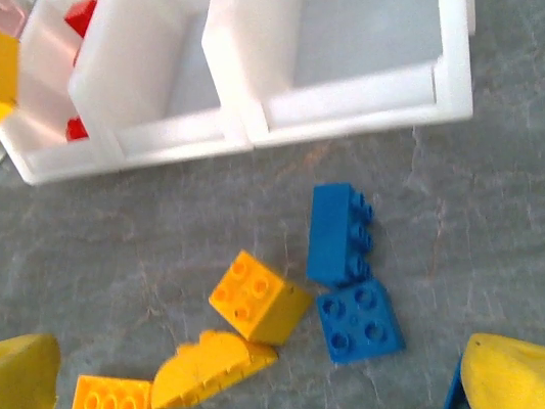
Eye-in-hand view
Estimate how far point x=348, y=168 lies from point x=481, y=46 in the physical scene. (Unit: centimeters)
10.1
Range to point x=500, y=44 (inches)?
8.8
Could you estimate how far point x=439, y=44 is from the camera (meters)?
0.238
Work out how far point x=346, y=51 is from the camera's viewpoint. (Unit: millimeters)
270
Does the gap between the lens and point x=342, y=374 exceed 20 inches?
No
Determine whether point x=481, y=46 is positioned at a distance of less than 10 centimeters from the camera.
No
